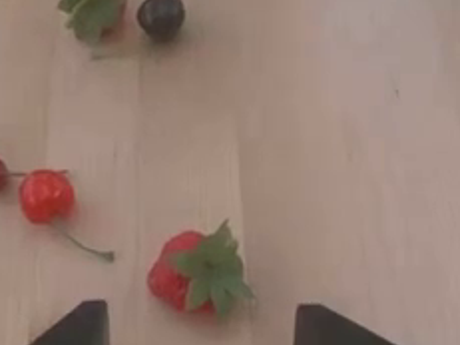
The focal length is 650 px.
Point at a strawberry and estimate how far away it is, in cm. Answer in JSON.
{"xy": [196, 282], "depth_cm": 23.9}
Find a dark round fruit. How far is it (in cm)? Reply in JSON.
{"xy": [160, 12], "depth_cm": 31.9}
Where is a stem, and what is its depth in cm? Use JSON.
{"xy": [108, 254], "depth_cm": 28.4}
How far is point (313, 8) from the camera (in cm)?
31.9
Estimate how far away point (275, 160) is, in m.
0.283
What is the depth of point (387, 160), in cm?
26.9
